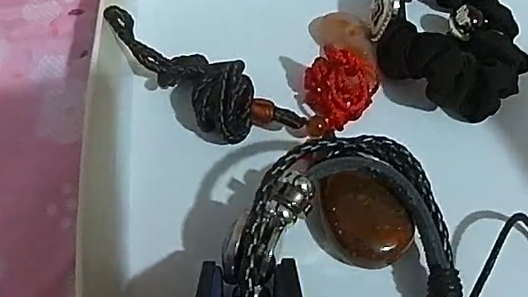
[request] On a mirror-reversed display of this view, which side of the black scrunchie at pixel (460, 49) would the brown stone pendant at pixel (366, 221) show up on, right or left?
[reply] Right
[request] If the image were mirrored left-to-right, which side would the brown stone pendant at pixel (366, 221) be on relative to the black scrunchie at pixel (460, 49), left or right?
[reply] Right
